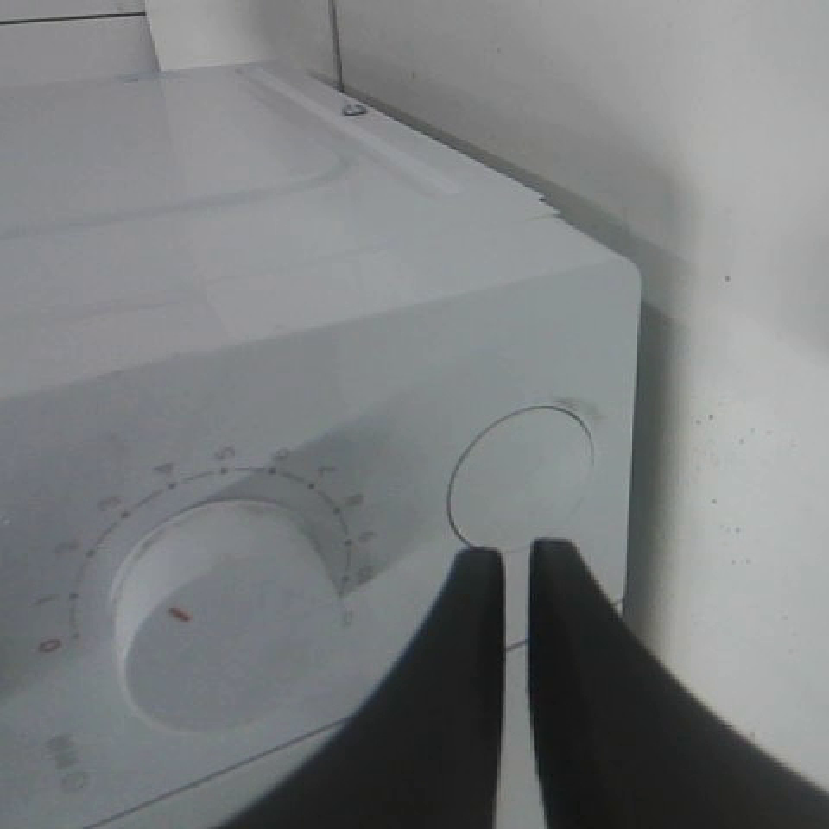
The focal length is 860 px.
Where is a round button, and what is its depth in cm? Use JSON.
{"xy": [522, 475], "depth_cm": 17.6}
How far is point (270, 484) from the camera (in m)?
0.151
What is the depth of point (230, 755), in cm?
17.5
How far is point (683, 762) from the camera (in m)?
0.068
